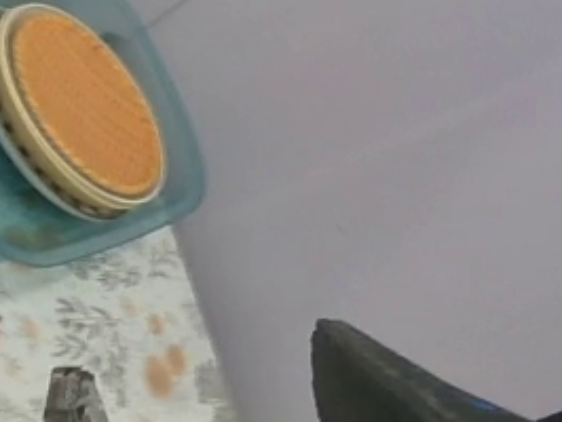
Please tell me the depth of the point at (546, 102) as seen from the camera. 76.7 cm
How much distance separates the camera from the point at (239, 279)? 87.3 cm
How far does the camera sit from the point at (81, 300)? 67.3 cm
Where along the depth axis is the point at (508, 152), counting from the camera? 77.6 cm
